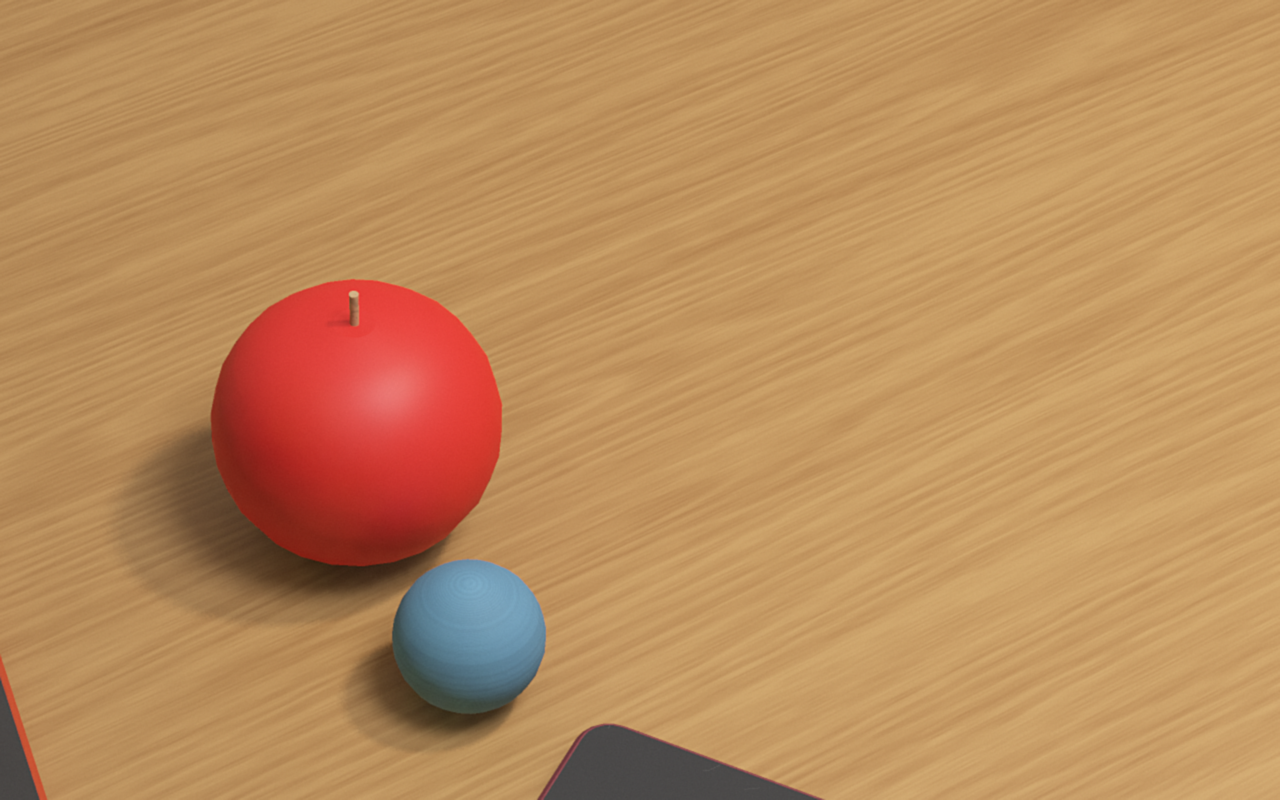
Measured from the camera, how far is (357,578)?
3.393 feet

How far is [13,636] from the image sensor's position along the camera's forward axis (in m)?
1.015

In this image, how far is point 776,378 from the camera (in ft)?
3.599

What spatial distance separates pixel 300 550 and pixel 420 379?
0.059 meters

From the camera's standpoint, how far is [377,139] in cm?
116.9

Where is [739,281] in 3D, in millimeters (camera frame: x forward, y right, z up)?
(1127, 29, 35)

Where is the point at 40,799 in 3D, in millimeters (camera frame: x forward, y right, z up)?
(964, -150, -100)

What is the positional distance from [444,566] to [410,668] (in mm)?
28

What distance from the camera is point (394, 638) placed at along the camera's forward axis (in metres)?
0.987

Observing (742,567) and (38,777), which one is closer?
(38,777)

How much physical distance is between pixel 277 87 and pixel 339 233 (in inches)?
2.82

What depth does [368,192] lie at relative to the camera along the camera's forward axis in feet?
3.775

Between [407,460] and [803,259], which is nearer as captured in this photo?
[407,460]

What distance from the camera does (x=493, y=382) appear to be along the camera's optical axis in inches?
40.13

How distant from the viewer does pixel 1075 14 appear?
4.019 feet

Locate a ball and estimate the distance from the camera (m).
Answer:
[469,636], 0.973 m

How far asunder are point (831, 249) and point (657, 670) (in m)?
0.178

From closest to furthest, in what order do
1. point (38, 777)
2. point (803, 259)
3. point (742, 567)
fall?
point (38, 777)
point (742, 567)
point (803, 259)
